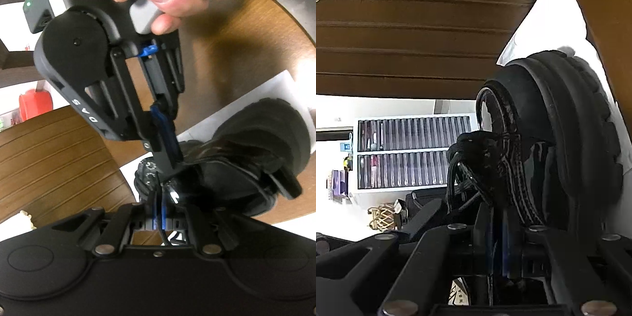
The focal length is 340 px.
**Using depth, how far is point [433, 66] from point [380, 178]? I need it in millimeters. Leave out the unit.**
2070

**Using depth, how far is point [468, 250] from point [320, 2]? I need it in millimeters. Leave out the unit.**
293

**Using depth, how far is point [401, 189] from point [384, 220]? I need it in millimeters. Leave out the unit.**
297

**What distance separates point [433, 66] from the camera? I need it in millimeters. Leave out the unit.**
355

**Need depth of point [380, 178] from the camera. I need it in millimeters. Leave out the unit.**
2315

**Which would the camera see as farther away: point [401, 189] or point [468, 250]?**
point [401, 189]

**Which has the lower depth value, point [384, 220] or point [397, 257]?**
point [397, 257]

